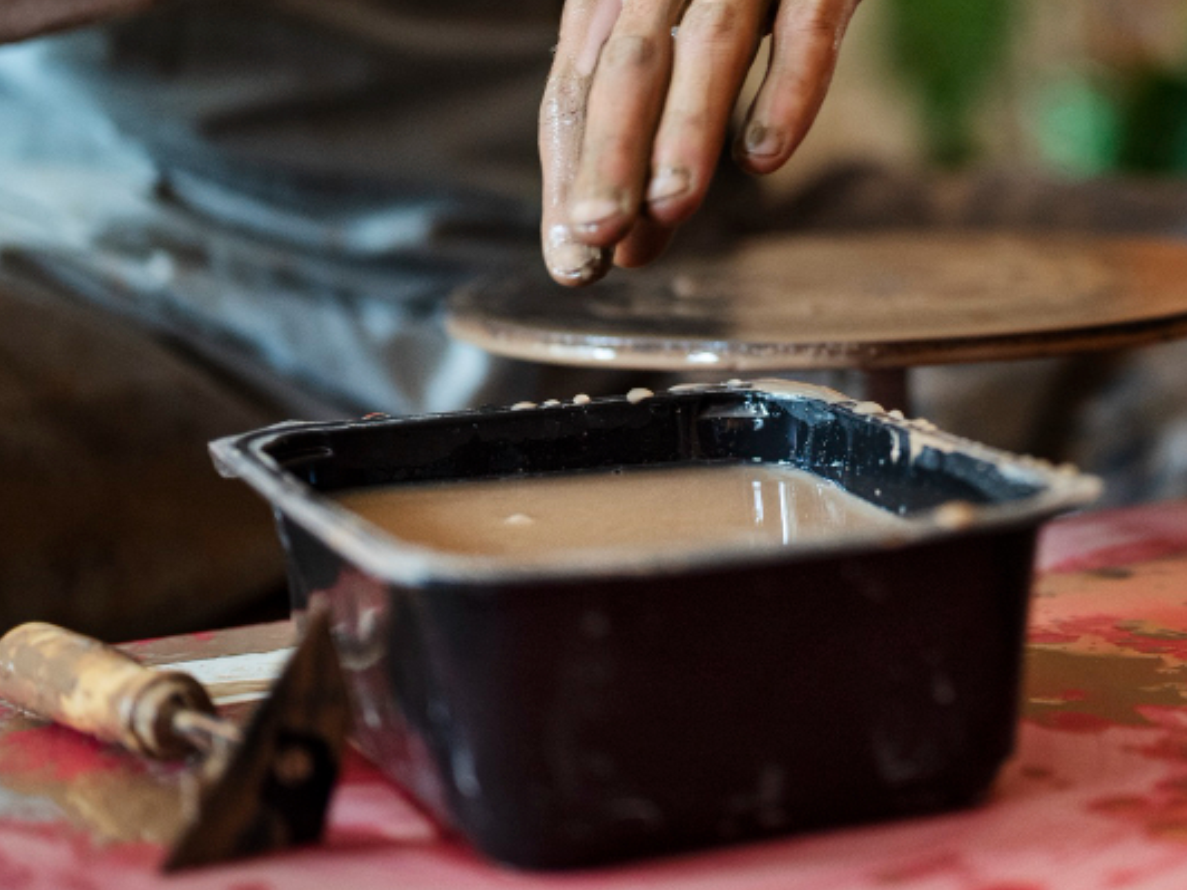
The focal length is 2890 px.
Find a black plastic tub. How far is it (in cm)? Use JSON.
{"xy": [672, 632], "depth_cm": 59.5}
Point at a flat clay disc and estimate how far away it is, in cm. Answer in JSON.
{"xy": [871, 304], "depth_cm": 92.5}
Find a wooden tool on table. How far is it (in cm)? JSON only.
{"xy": [184, 726], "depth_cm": 65.9}
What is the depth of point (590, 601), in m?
0.587
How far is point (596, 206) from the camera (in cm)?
70.8
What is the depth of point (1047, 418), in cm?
124.7
